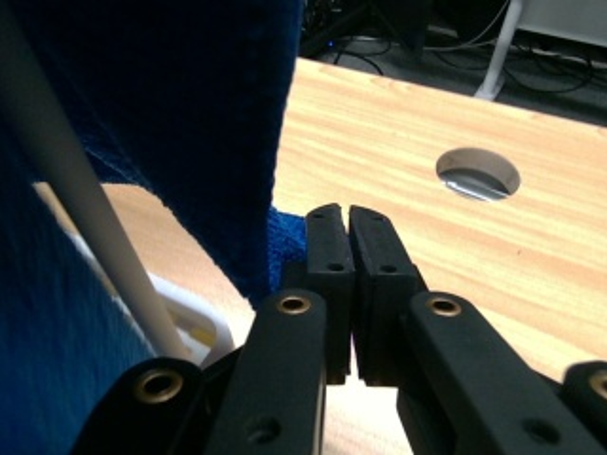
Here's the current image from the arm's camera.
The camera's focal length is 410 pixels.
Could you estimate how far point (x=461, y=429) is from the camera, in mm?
52 mm
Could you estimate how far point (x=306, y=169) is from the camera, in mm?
258 mm
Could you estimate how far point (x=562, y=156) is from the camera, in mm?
258 mm
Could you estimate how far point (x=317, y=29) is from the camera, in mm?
1588 mm
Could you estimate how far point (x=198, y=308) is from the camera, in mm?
172 mm
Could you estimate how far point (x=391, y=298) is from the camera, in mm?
77 mm
